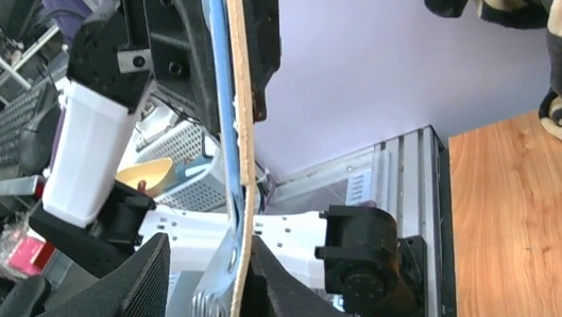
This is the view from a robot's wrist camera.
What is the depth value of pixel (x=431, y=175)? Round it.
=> Around 0.64 metres.
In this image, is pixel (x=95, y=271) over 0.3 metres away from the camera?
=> Yes.
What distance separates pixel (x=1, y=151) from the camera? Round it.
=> Around 0.67 metres.
